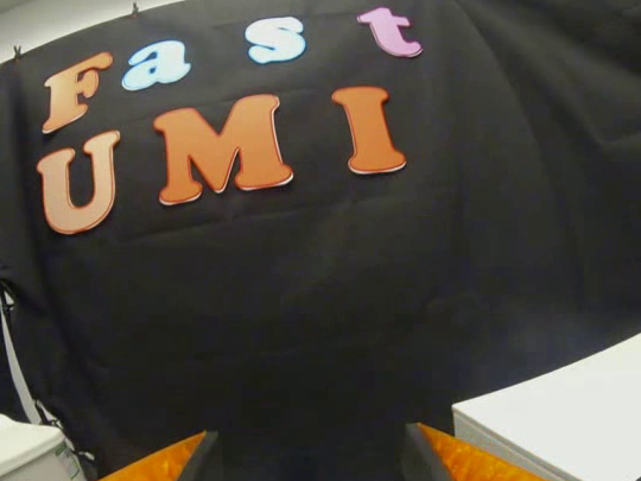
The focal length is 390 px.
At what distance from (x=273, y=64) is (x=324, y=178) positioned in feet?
1.546

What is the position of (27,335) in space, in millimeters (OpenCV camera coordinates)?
(-1030, 349, 1046)

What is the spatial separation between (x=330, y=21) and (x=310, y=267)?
0.967m

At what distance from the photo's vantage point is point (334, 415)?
1086 mm

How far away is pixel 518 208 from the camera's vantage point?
3.557 ft

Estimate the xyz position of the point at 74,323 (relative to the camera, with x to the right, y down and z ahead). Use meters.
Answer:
(-0.815, 0.293, 1.074)

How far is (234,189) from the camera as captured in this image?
1.090 m

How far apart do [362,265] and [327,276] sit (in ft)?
0.348

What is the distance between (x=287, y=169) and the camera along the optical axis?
1.090m

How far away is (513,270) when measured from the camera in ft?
3.536

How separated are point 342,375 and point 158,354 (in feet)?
1.874

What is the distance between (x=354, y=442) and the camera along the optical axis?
1.089 meters

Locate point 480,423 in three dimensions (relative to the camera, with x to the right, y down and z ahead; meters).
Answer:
(0.191, 0.240, 0.381)

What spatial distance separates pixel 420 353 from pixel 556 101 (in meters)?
1.009

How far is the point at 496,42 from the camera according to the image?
114.6 centimetres

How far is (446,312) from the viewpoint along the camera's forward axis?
1.095 meters

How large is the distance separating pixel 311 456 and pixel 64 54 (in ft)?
6.372

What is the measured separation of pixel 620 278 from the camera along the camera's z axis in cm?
87.0
